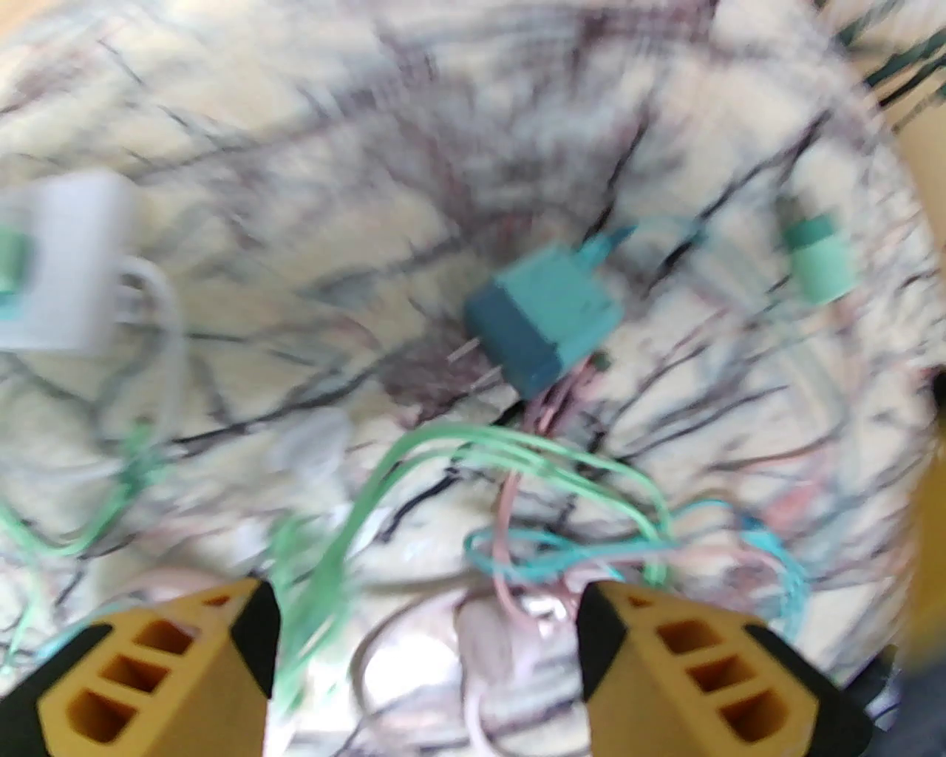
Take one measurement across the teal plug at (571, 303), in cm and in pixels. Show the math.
True size ~ 4.0 cm
Edges: (532, 254), (602, 342)
Size in the image = sqrt((602 - 532)**2 + (342 - 254)**2) = 112 px
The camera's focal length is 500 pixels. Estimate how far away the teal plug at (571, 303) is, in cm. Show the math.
Depth = focal length * true size / size in the image = 500 * 4.0 / 112 = 17.9 cm
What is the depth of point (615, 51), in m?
0.212
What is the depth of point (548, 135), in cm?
20.5
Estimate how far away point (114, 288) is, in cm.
17.1
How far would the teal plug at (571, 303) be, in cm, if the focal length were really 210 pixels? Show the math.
Depth = focal length * true size / size in the image = 210 * 4.0 / 112 = 7.5 cm
